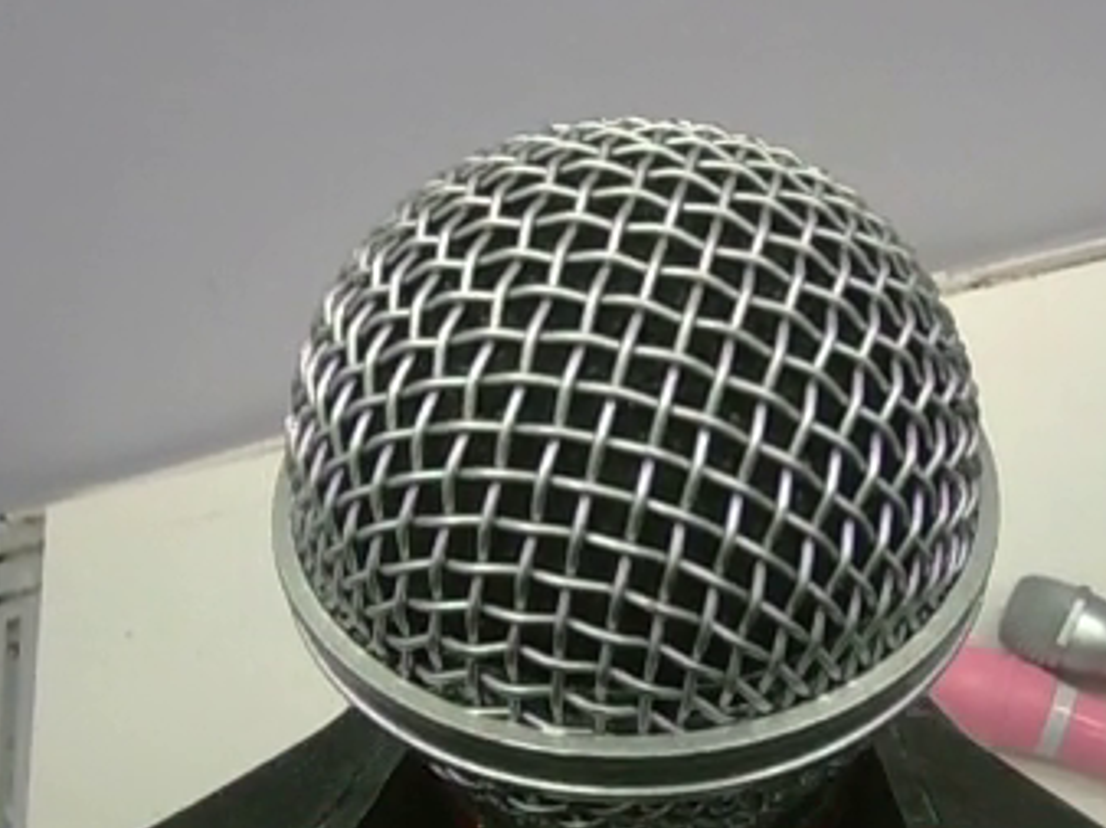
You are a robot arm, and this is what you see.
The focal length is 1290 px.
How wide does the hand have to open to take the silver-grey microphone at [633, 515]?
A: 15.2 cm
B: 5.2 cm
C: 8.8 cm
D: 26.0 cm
B: 5.2 cm
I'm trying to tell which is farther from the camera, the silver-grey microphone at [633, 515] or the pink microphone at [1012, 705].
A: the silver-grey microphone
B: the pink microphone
B: the pink microphone
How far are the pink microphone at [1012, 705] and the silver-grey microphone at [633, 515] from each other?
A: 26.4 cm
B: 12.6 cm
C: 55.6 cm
C: 55.6 cm
